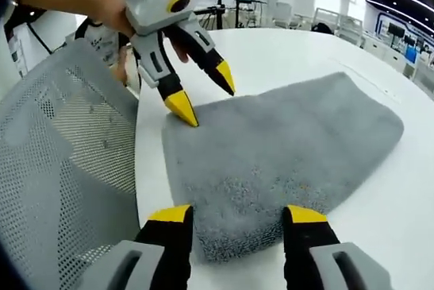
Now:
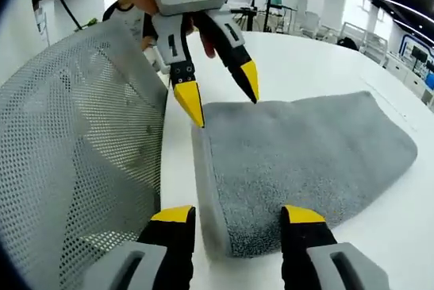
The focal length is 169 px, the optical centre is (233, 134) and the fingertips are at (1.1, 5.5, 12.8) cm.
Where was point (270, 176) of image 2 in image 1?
[239, 175]
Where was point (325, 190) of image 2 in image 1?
[301, 182]
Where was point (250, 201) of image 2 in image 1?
[219, 205]
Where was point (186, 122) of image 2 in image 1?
[157, 129]
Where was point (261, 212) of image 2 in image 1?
[231, 215]
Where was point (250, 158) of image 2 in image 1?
[220, 157]
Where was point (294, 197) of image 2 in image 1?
[266, 194]
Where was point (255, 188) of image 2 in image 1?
[223, 190]
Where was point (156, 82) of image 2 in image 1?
[127, 95]
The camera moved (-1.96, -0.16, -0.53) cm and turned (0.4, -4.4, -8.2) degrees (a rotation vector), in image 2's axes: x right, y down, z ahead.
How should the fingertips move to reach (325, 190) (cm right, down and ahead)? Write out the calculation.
Match in image 1: (301, 182)
Lens distortion: too large to triangulate
Estimated depth ≈ 14.6 cm
Right of the camera ≈ 9.4 cm
Down from the camera ≈ 5.6 cm
Offset = (right, down, depth) - fingertips = (9.4, 5.6, 14.6) - (1.1, 5.5, 12.8) = (8.3, 0.1, 1.8) cm
Would the fingertips close on that exact spot? no
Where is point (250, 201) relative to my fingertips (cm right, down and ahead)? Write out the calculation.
Match in image 1: (219, 205)
Lens distortion: too large to triangulate
Estimated depth ≈ 13.8 cm
Right of the camera ≈ 1.4 cm
Down from the camera ≈ 5.8 cm
Offset = (right, down, depth) - fingertips = (1.4, 5.8, 13.8) - (1.1, 5.5, 12.8) = (0.3, 0.3, 1.0) cm
Would the fingertips close on that exact spot? maybe
